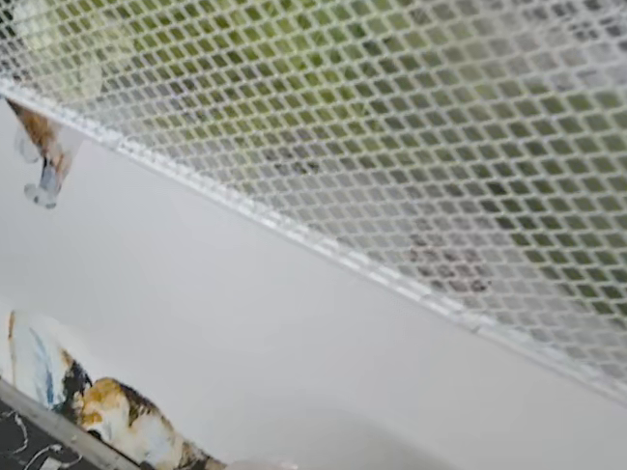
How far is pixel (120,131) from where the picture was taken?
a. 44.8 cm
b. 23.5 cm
b
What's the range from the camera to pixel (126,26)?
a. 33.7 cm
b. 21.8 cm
b
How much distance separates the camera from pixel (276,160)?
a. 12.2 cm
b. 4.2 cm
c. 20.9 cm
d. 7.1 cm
c
